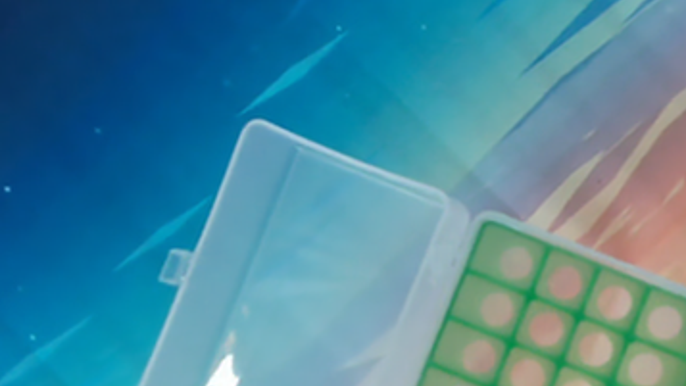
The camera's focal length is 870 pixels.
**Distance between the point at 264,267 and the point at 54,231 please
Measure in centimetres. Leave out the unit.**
10.4

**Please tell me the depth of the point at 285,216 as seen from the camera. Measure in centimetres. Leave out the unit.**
43.1

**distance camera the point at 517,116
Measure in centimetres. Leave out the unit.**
41.9

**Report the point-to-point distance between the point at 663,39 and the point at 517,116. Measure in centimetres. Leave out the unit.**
8.0

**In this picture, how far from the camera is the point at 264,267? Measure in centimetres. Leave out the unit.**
43.1

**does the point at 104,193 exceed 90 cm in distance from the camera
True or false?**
false

